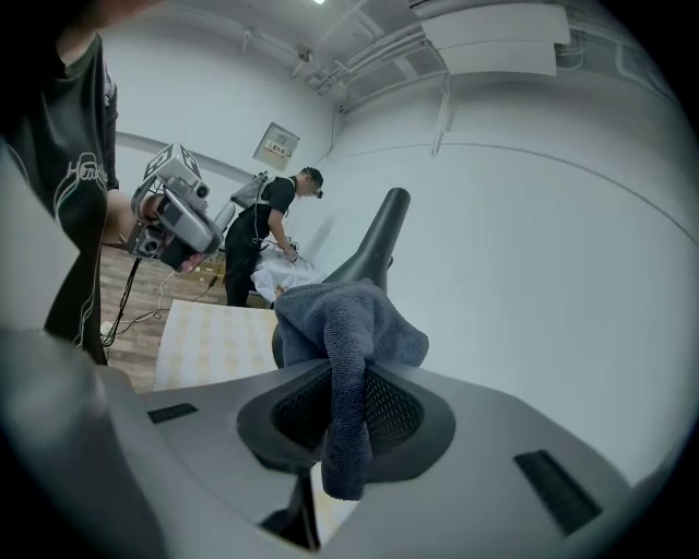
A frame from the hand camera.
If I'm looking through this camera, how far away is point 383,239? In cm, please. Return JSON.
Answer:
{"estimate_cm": 20.8}
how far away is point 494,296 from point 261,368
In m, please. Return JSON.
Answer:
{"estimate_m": 1.001}
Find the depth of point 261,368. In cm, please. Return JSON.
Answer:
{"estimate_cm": 40.4}
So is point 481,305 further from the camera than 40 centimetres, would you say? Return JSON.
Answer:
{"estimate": true}
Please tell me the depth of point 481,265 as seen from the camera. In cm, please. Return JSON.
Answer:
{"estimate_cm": 71.9}
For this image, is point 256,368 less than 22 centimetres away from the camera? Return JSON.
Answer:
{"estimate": false}
